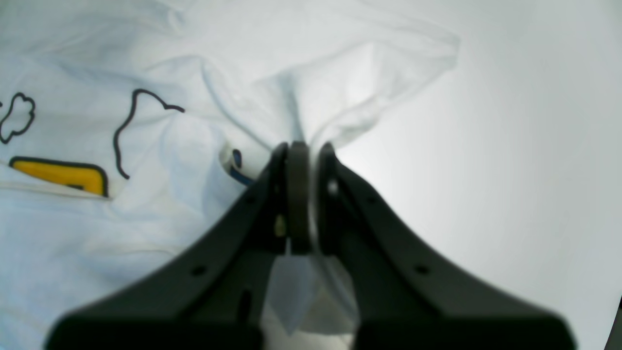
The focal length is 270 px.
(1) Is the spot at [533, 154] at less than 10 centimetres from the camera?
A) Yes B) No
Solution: B
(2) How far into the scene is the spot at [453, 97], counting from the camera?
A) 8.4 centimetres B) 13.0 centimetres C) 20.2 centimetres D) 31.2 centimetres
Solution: C
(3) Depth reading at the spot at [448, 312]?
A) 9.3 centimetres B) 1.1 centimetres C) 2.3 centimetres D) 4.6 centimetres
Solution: D
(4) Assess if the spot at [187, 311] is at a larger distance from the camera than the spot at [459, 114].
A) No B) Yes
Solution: A
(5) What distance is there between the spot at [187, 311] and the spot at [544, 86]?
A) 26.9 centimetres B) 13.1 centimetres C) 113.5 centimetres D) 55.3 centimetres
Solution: A
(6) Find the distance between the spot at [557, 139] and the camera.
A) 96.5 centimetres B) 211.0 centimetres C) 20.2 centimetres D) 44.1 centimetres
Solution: C
